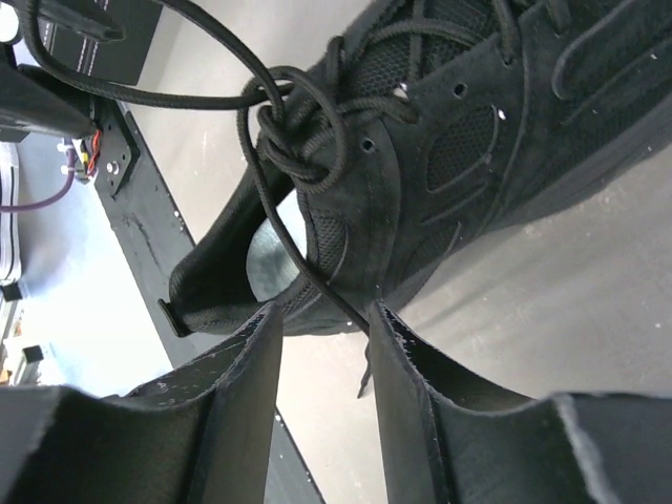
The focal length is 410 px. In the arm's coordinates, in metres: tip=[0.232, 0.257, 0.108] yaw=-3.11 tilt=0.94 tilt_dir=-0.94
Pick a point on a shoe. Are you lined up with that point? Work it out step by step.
Shoe: pixel (452, 121)
Going straight down, the gripper lands at: (373, 294)
Gap right in the picture ≈ 0.040 m
Gap up in the picture ≈ 0.064 m
Picture right, in the arm's axes = (cos(yaw), sin(yaw)) = (cos(-3.11), sin(-3.11)) = (-1.000, -0.032)
Picture up, in the arm's axes = (-sin(yaw), cos(yaw)) = (0.032, -1.000)
Move = gap right · picture right + gap up · picture up = 0.040 · (-1.000, -0.032) + 0.064 · (0.032, -1.000) = (-0.038, -0.065) m
Target = tip + move = (0.232, 0.257) + (-0.038, -0.065) = (0.194, 0.192) m
Distance to move = √((-0.038)² + (-0.065)²) = 0.075 m
Lined up (within 0.02 m)? 0.075 ≥ 0.02, so no
